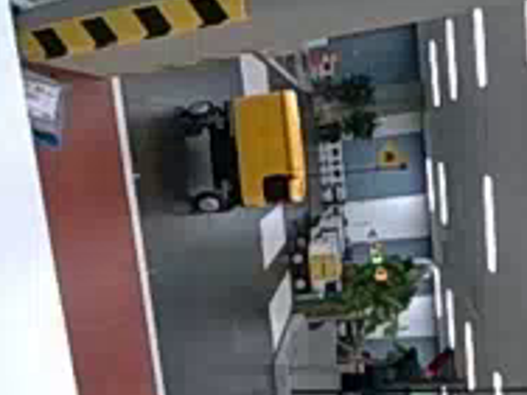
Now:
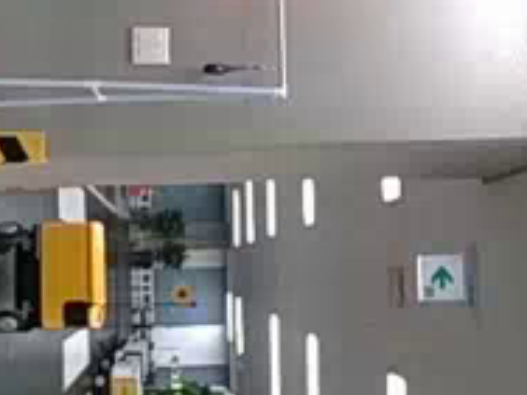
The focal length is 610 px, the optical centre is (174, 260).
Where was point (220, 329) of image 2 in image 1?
[419, 199]
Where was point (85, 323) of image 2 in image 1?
[286, 198]
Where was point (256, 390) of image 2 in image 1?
[467, 260]
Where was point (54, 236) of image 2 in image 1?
[247, 111]
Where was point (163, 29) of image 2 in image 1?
out of view
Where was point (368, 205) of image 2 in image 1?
out of view
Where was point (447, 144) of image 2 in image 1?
out of view
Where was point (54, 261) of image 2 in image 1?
[250, 137]
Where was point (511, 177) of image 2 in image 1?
out of view
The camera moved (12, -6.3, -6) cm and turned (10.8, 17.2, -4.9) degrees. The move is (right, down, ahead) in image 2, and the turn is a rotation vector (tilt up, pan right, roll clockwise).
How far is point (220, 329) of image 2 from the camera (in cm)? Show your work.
Same point in image 1: (419, 199)
Lens distortion: small
With the camera's turn undone = (419, 199) rotated by (-10.8, -17.2, 4.9) degrees = (223, 327)
Parallax in x = 223 − 220 = 3 px, too small to triangulate
Depth by eye ≈ 1036.3 cm
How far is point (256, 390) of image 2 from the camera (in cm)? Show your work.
Same point in image 1: (467, 260)
Lens distortion: small
With the camera's turn undone = (467, 260) rotated by (-10.8, -17.2, 4.9) degrees = (262, 388)
Parallax in x = 262 − 256 = 6 px, too small to triangulate
Depth by eye ≈ 893.1 cm
